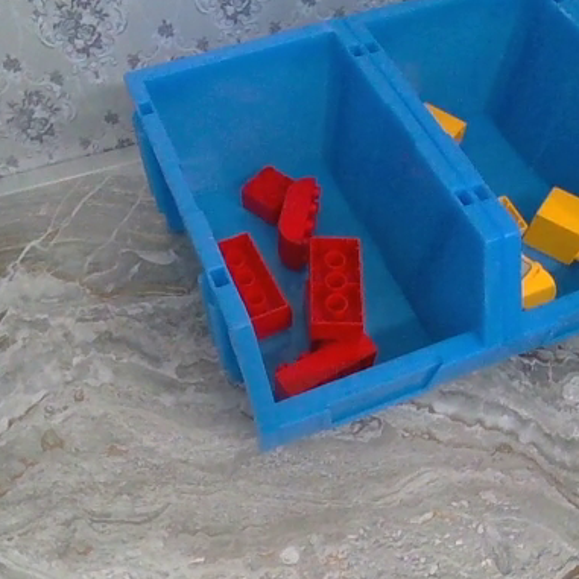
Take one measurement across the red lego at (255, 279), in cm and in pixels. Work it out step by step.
Real size ≈ 6.8 cm
Edge pixels: (237, 236), (277, 331)
Size in the image = √((277 - 237)² + (331 - 236)²) = 103 px
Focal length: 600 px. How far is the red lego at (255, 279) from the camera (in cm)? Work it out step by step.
Distance = focal length · real size / size in the image = 600 · 6.8 / 103 = 39.6 cm
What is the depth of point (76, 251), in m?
0.452
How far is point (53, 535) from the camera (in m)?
0.354
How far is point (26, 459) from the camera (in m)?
0.376
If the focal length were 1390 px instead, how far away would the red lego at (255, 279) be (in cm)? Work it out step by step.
Distance = focal length · real size / size in the image = 1390 · 6.8 / 103 = 91.8 cm
